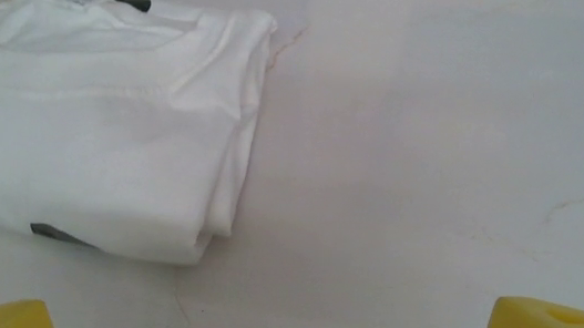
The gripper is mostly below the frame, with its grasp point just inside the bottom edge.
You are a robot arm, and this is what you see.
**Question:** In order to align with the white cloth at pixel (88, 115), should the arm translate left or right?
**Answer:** It's left for the white cloth.

